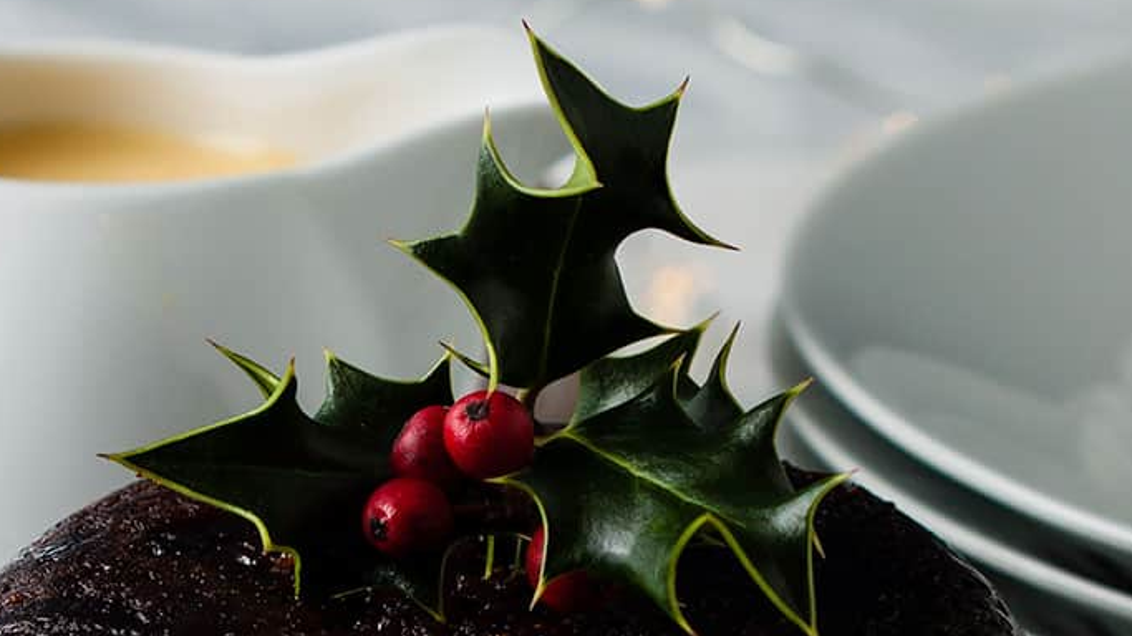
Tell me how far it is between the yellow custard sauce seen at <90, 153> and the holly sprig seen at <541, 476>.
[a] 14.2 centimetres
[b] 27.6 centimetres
a
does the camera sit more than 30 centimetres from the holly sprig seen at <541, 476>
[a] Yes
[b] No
a
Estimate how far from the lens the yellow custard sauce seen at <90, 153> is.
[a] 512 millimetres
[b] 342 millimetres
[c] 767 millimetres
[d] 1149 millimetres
a
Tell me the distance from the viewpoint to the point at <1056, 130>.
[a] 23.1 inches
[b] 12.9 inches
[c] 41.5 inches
a
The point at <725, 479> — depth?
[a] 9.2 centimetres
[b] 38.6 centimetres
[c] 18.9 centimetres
b
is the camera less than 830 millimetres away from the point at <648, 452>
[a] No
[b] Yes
b
